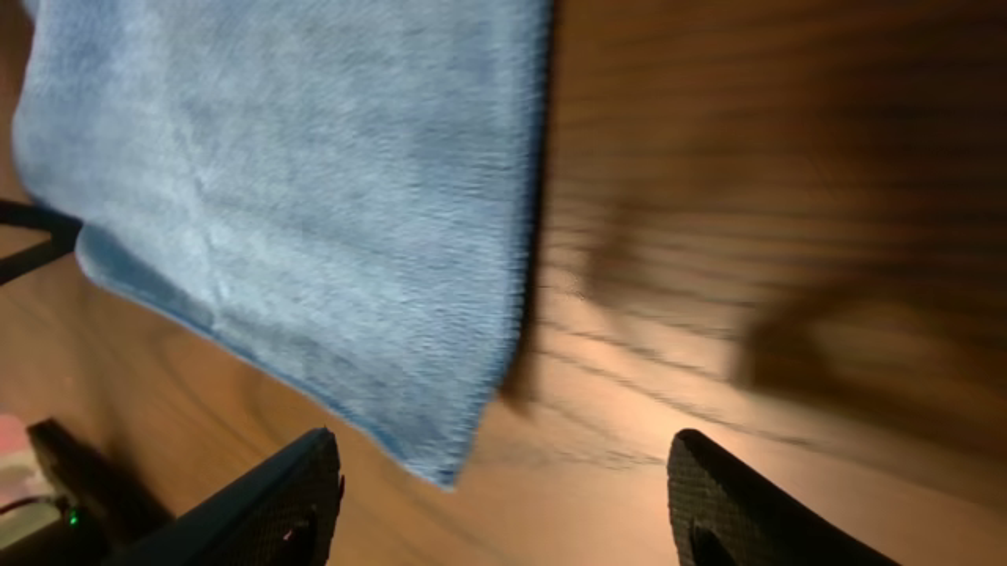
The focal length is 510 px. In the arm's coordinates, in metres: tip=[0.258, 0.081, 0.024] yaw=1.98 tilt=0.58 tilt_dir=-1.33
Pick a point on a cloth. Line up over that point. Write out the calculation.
Cloth: pixel (285, 143)
Going straight down, the gripper lands at: (583, 380)
Error right in the image ≈ -0.106 m
Error up in the image ≈ 0.052 m
Image right, in the arm's axes = (cos(yaw), sin(yaw)) = (cos(1.98), sin(1.98)) = (-0.398, 0.917)
Image up, in the arm's axes = (-sin(yaw), cos(yaw)) = (-0.917, -0.398)
Move = error right × image right + error up × image up = -0.106 × (-0.398, 0.917) + 0.052 × (-0.917, -0.398) = (-0.005, -0.118) m
Goal = tip + move = (0.258, 0.081) + (-0.005, -0.118) = (0.253, -0.037) m
Length of the move = √((-0.005)² + (-0.118)²) = 0.118 m
Lined up to begin with (within 0.02 m)? 0.118 ≥ 0.02, so no
